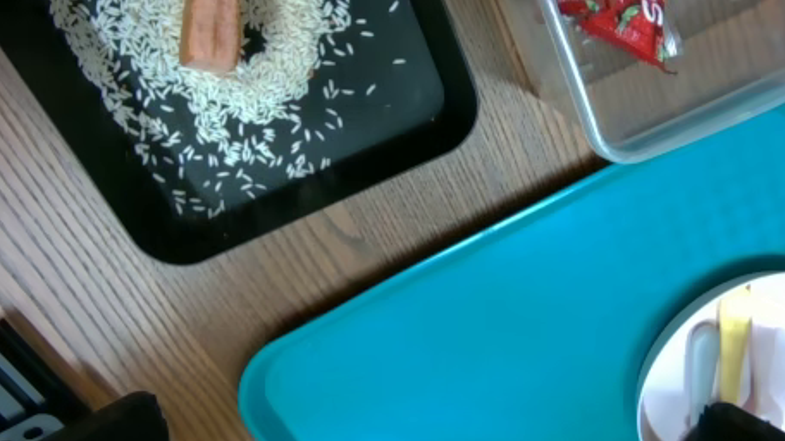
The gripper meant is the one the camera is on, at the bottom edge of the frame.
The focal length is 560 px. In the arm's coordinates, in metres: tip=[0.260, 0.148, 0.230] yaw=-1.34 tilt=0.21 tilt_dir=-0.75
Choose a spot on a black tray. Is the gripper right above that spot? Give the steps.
Black tray: pixel (383, 145)
Going straight down, the gripper lands at: (359, 146)
Offset right in the picture ≈ 0.014 m
Offset up in the picture ≈ 0.001 m
Picture right, in the arm's axes = (cos(yaw), sin(yaw)) = (cos(-1.34), sin(-1.34)) = (0.229, -0.973)
Picture up, in the arm's axes = (-sin(yaw), cos(yaw)) = (0.973, 0.229)
Move = offset right × picture right + offset up × picture up = 0.014 × (0.229, -0.973) + 0.001 × (0.973, 0.229) = (0.004, -0.013) m
Goal = tip + move = (0.260, 0.148) + (0.004, -0.013) = (0.264, 0.135) m
Length of the move = √(0.004² + (-0.013)²) = 0.014 m
Lined up (within 0.02 m)? 0.014 < 0.02, so yes
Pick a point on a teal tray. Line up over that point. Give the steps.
Teal tray: pixel (436, 407)
Going straight down, the gripper lands at: (359, 146)
Offset right in the picture ≈ 0.046 m
Offset up in the picture ≈ -0.182 m
Picture right, in the arm's axes = (cos(yaw), sin(yaw)) = (cos(-1.34), sin(-1.34)) = (0.229, -0.973)
Picture up, in the arm's axes = (-sin(yaw), cos(yaw)) = (0.973, 0.229)
Move = offset right × picture right + offset up × picture up = 0.046 × (0.229, -0.973) + (-0.182) × (0.973, 0.229) = (-0.167, -0.086) m
Goal = tip + move = (0.260, 0.148) + (-0.167, -0.086) = (0.093, 0.062) m
Length of the move = √((-0.167)² + (-0.086)²) = 0.188 m
Lined up already (within 0.02 m)? 0.188 ≥ 0.02, so no
